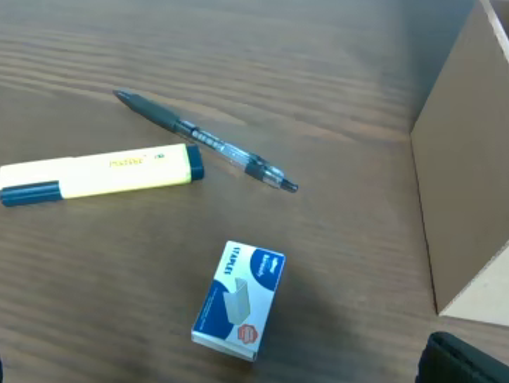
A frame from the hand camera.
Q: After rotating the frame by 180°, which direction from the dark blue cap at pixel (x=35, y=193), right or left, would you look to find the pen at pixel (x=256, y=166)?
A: left
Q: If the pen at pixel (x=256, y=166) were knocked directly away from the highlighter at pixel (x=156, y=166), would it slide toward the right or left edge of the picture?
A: right
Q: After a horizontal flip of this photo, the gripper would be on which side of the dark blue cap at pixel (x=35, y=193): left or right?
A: left
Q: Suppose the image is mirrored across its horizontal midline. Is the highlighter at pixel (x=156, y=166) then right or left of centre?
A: left
